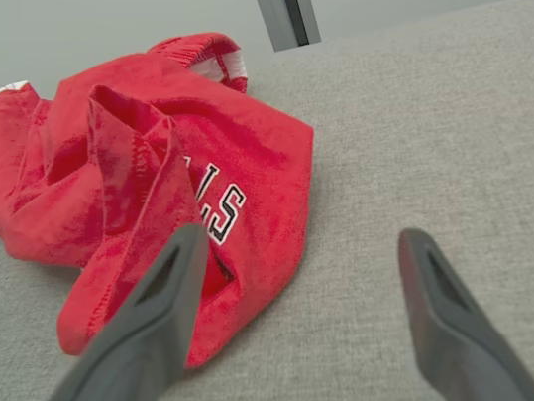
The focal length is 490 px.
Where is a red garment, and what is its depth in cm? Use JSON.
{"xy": [154, 151], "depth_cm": 17.6}
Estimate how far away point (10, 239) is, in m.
0.21
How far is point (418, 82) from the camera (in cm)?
28.1
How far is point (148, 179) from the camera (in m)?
0.18
